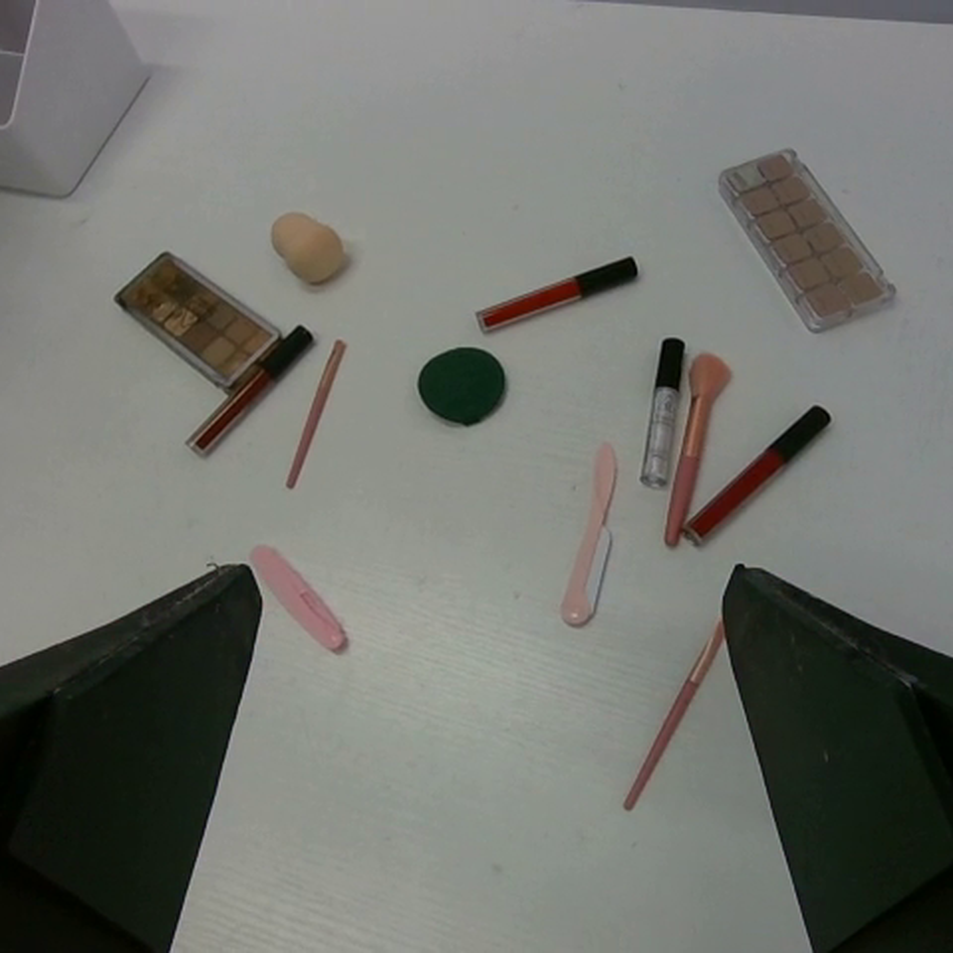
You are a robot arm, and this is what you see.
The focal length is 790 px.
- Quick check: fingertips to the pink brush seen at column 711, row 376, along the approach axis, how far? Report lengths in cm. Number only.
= 24.8
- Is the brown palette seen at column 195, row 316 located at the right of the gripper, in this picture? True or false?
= False.
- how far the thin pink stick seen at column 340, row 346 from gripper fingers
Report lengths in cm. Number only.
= 37.5
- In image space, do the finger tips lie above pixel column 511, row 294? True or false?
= False.
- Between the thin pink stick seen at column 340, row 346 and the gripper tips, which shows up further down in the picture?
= The gripper tips.
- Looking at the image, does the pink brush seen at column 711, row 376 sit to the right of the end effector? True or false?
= True.
